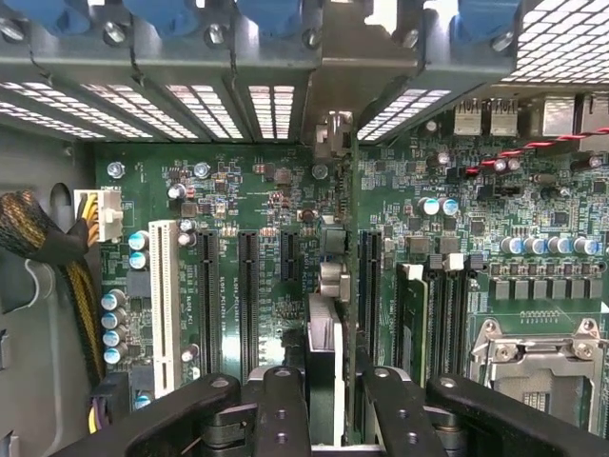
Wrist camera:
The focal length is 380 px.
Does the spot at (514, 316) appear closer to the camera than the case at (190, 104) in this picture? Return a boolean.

false

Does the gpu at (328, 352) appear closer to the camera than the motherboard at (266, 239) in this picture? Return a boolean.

true

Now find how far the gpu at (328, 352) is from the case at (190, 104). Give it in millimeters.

~87 mm

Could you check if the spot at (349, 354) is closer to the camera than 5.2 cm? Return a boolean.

false

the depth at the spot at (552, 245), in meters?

~0.194 m

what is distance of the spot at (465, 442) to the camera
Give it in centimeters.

~9.6 cm

